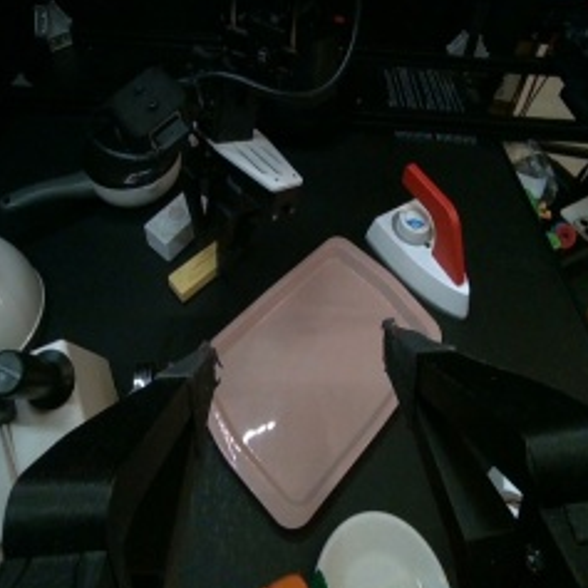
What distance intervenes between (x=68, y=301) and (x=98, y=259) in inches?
2.03

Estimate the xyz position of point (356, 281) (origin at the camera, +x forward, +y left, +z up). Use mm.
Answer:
(453, -72, 11)

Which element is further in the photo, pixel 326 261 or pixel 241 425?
pixel 326 261

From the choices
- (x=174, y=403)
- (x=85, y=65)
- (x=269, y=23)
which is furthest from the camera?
(x=85, y=65)

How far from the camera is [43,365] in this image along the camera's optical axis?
0.811 ft

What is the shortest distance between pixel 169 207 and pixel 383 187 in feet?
0.949

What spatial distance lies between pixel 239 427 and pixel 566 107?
671 mm

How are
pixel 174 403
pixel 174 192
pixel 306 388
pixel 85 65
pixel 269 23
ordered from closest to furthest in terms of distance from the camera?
pixel 174 403 → pixel 269 23 → pixel 306 388 → pixel 174 192 → pixel 85 65

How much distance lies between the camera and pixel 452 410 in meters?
0.076

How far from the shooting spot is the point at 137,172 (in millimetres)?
461

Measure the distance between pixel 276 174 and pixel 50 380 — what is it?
0.628 feet

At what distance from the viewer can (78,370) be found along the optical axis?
287 mm

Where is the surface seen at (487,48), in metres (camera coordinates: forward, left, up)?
(0.720, -0.363, 0.346)

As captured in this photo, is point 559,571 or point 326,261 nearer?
point 559,571

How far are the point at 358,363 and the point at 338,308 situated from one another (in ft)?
0.184

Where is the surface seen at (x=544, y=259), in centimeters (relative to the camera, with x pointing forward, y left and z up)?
(49.2, -32.0, 3.3)

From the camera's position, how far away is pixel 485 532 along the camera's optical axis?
0.076 m

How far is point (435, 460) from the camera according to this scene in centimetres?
8.8

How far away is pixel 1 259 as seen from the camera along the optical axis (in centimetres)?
36.6

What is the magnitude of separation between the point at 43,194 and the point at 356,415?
40.8 centimetres

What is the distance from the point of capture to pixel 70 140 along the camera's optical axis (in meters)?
0.573

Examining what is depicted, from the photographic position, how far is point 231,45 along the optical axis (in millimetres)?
286
